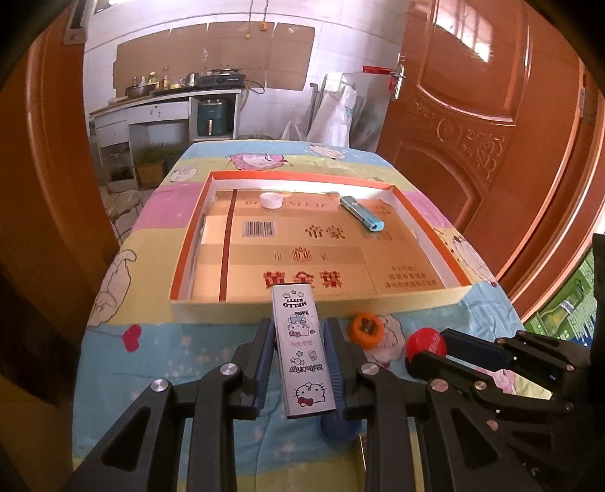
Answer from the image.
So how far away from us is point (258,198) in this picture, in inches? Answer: 12.4 in
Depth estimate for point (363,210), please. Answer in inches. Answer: 12.1 in
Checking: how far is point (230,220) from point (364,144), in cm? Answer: 153.3 cm
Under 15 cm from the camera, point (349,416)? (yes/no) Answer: yes
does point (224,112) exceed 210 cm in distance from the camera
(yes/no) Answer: no
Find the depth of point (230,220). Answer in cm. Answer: 26.2 cm
